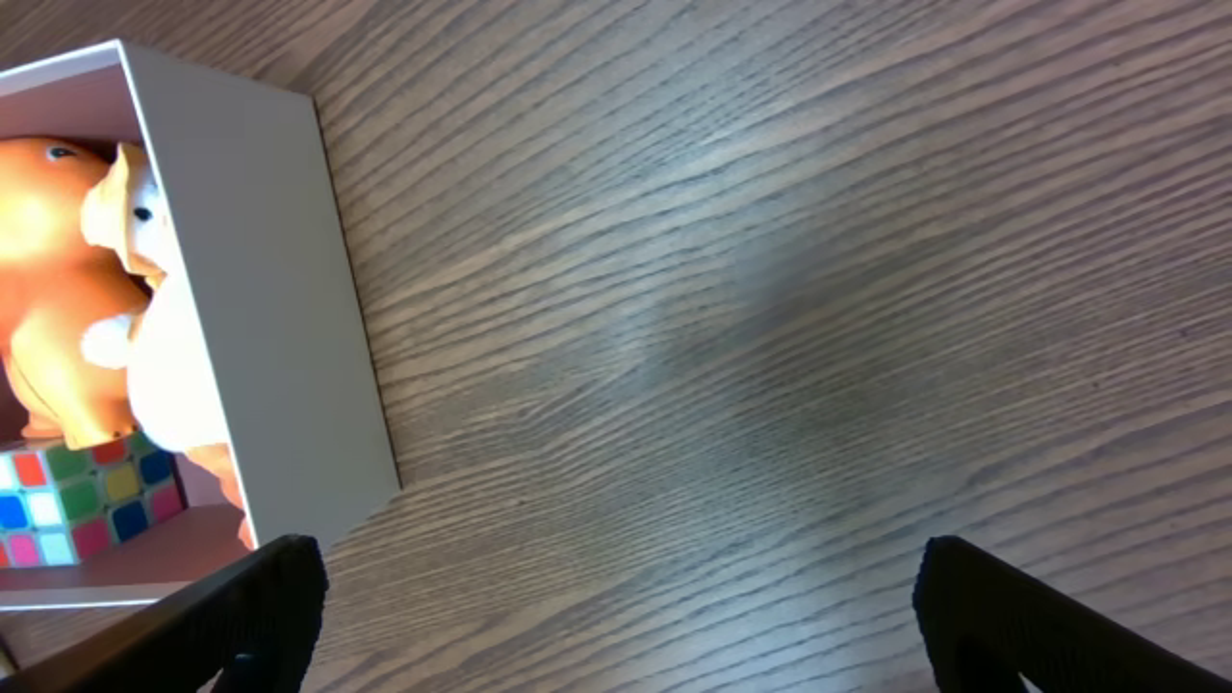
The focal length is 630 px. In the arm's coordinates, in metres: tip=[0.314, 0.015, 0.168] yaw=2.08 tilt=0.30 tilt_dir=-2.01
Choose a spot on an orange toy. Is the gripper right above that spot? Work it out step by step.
Orange toy: at (66, 285)
Going straight down, the gripper lands at: (687, 351)
Error right in the image ≈ -0.261 m
Error up in the image ≈ 0.028 m
Image right, in the arm's axes = (cos(yaw), sin(yaw)) = (cos(2.08), sin(2.08)) = (-0.487, 0.873)
Image up, in the arm's axes = (-sin(yaw), cos(yaw)) = (-0.873, -0.487)
Move = error right × image right + error up × image up = -0.261 × (-0.487, 0.873) + 0.028 × (-0.873, -0.487) = (0.103, -0.241) m
Target = tip + move = (0.314, 0.015) + (0.103, -0.241) = (0.417, -0.226) m
Distance to move = √(0.103² + (-0.241)²) = 0.262 m
Lined up (within 0.02 m)? 0.262 ≥ 0.02, so no
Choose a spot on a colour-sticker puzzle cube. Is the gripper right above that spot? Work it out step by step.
Colour-sticker puzzle cube: at (83, 497)
Going straight down, the gripper lands at: (687, 351)
Error right in the image ≈ -0.271 m
Error up in the image ≈ -0.071 m
Image right, in the arm's axes = (cos(yaw), sin(yaw)) = (cos(2.08), sin(2.08)) = (-0.487, 0.873)
Image up, in the arm's axes = (-sin(yaw), cos(yaw)) = (-0.873, -0.487)
Move = error right × image right + error up × image up = -0.271 × (-0.487, 0.873) + (-0.071) × (-0.873, -0.487) = (0.194, -0.202) m
Target = tip + move = (0.314, 0.015) + (0.194, -0.202) = (0.508, -0.187) m
Distance to move = √(0.194² + (-0.202)²) = 0.280 m
Lined up (within 0.02 m)? 0.280 ≥ 0.02, so no
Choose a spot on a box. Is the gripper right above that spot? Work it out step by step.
Box: at (228, 133)
Going straight down, the gripper lands at: (687, 351)
Error right in the image ≈ -0.163 m
Error up in the image ≈ 0.085 m
Image right, in the arm's axes = (cos(yaw), sin(yaw)) = (cos(2.08), sin(2.08)) = (-0.487, 0.873)
Image up, in the arm's axes = (-sin(yaw), cos(yaw)) = (-0.873, -0.487)
Move = error right × image right + error up × image up = -0.163 × (-0.487, 0.873) + 0.085 × (-0.873, -0.487) = (0.005, -0.184) m
Target = tip + move = (0.314, 0.015) + (0.005, -0.184) = (0.319, -0.169) m
Distance to move = √(0.005² + (-0.184)²) = 0.184 m
Lined up (within 0.02 m)? 0.184 ≥ 0.02, so no
